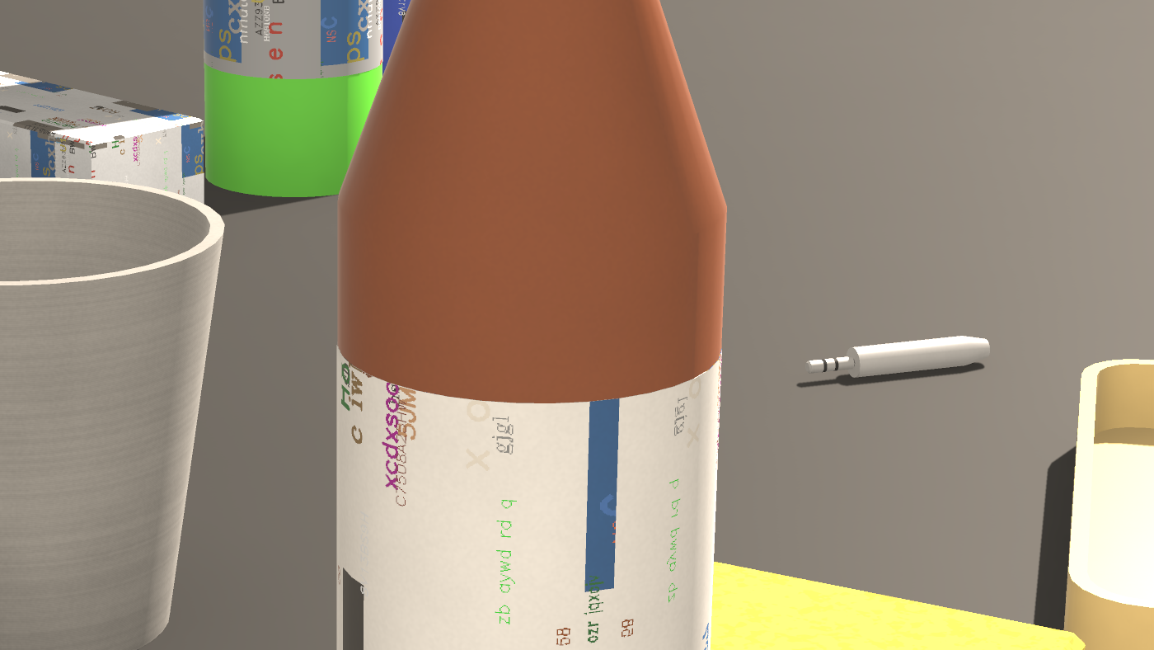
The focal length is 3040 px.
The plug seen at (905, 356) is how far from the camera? I'd estimate 83.8 centimetres.
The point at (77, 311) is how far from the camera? I'd estimate 60.1 centimetres.
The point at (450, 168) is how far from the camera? I'd estimate 44.4 centimetres.
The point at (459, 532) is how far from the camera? I'd estimate 45.5 centimetres.
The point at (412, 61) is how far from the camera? I'd estimate 45.1 centimetres.
